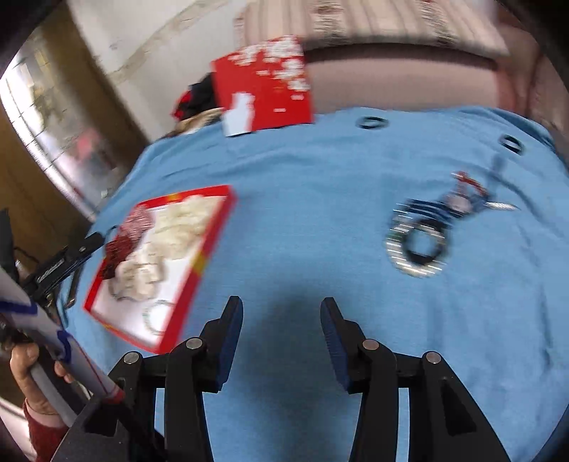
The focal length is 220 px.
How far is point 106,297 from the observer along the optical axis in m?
0.301

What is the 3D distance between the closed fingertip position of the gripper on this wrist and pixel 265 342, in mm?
88

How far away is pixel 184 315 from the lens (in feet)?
0.749

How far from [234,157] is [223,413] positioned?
44.8 cm

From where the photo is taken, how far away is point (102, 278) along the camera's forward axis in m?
0.323

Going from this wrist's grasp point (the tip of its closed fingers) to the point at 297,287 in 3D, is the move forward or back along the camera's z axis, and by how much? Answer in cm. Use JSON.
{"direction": "forward", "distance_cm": 9.1}

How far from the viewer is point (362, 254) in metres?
0.218

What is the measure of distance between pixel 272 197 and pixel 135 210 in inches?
11.57

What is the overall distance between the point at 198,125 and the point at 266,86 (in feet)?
1.121

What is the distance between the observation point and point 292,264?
0.238 metres

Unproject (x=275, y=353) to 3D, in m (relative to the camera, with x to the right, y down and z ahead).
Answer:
(-0.005, 0.101, 0.185)

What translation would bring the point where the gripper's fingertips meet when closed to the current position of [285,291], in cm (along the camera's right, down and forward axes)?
(0.3, 1.1, 9.2)

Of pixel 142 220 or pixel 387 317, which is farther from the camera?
pixel 142 220

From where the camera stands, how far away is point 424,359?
0.062 meters

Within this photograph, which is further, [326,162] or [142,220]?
[142,220]

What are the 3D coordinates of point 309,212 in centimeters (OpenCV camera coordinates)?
(3.6, -4.2, 27.5)

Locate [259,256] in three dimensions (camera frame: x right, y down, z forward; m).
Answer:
(-0.025, 0.013, 0.259)

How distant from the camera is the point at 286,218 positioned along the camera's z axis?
0.280 m

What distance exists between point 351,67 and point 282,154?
1.064 ft

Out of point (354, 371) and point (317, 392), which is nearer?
point (354, 371)

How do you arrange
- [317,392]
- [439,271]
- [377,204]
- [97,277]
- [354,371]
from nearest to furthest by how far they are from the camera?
[354,371]
[317,392]
[439,271]
[377,204]
[97,277]

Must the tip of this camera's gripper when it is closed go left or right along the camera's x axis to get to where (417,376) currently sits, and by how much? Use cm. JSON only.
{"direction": "right", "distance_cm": 5.0}

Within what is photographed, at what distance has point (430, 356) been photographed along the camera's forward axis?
0.203 ft

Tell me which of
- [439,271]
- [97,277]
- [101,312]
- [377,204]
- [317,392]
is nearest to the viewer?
[317,392]

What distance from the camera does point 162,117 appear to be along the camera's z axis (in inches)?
38.13

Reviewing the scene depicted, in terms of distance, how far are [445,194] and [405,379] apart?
26.3 cm

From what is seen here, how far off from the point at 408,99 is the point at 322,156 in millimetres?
341
